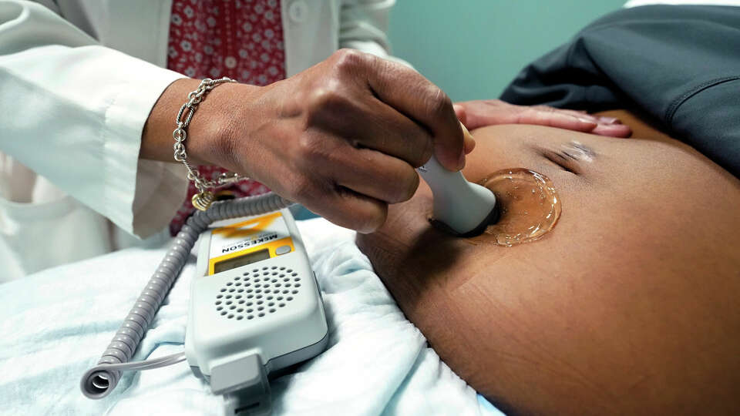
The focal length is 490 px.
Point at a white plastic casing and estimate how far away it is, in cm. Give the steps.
Position in the image: (256, 330)
Edges: (185, 337), (316, 283)
Size in pixels = sqrt((316 - 185)^2 + (337 - 283)^2) = 142 px
Real size: about 7.8 cm
Distance = focal length * real size / size in pixels = 490 * 7.8 / 142 = 26.9 cm
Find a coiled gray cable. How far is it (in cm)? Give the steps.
Position in the image: (161, 288)
Edges: (82, 393), (269, 192)
Size in pixels = sqrt((269 - 82)^2 + (393 - 192)^2) = 275 px
Real size: about 19.2 cm
Distance = focal length * real size / size in pixels = 490 * 19.2 / 275 = 34.2 cm
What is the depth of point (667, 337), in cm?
23.9
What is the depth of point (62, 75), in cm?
38.5
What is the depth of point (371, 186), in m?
0.28
